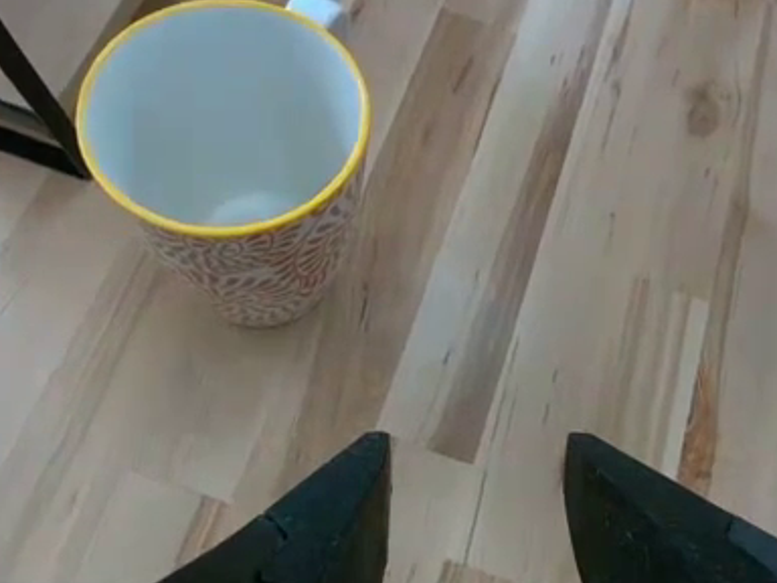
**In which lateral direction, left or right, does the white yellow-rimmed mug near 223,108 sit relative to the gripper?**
The answer is left.

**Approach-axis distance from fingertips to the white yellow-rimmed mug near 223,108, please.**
16.1 cm forward.

